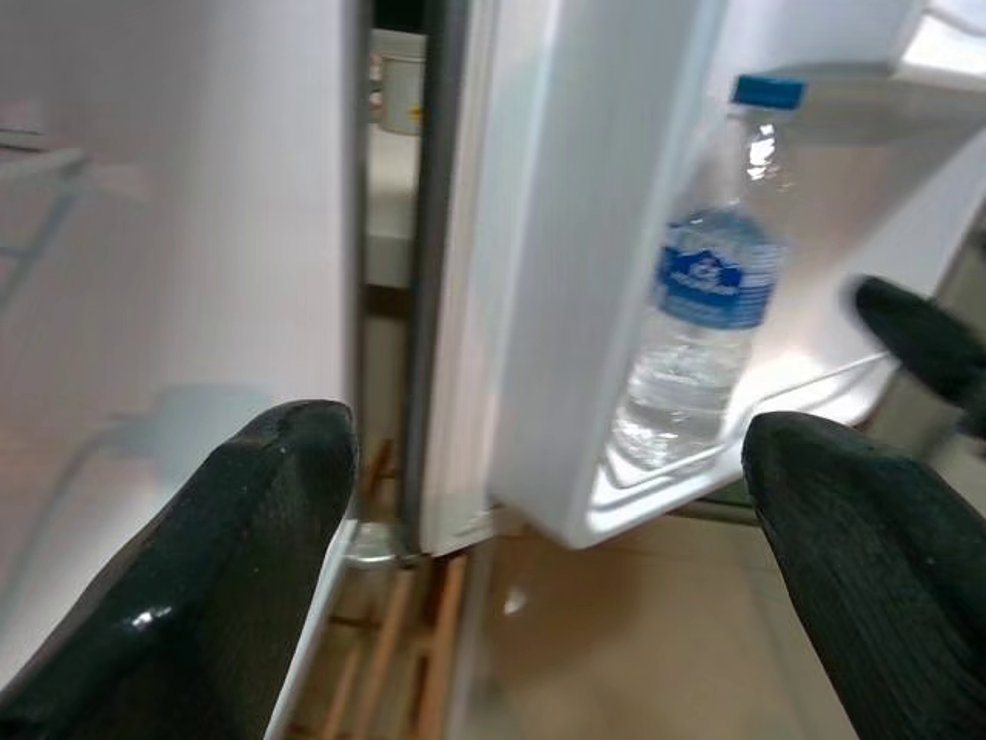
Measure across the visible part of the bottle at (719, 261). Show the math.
True span ≈ 20.4 cm
Endpoints: (661, 466), (772, 78)
Span in the image = √((772 − 661)² + (466 − 78)²) = 404 px
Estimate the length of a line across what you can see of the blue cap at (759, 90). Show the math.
True span ≈ 2.9 cm
Endpoints: (733, 88), (802, 95)
Span in the image = √((802 − 733)² + (95 − 88)²) = 69 px
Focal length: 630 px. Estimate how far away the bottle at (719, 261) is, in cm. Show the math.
Depth = focal length × true span / span in the image = 630 × 20.4 / 404 = 31.8 cm
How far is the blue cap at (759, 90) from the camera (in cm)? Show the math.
Depth = focal length × true span / span in the image = 630 × 2.9 / 69 = 26.5 cm
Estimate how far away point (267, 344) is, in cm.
29.6
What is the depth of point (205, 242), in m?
0.271
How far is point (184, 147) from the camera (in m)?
0.250
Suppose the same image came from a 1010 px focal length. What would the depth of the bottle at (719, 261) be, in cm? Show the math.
Depth = focal length × true span / span in the image = 1010 × 20.4 / 404 = 51.0 cm
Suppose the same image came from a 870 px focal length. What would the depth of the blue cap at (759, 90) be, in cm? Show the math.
Depth = focal length × true span / span in the image = 870 × 2.9 / 69 = 36.6 cm
